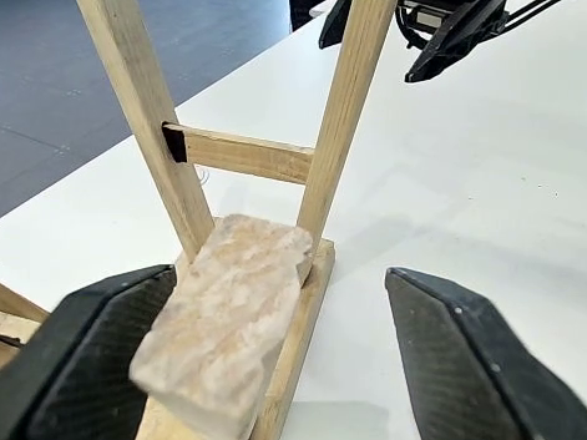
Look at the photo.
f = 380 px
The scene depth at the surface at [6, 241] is 16.0 inches.
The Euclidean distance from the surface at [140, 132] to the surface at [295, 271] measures 5.7 inches.
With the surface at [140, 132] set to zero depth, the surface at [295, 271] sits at -4.1 inches.
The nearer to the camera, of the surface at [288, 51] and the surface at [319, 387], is the surface at [319, 387].
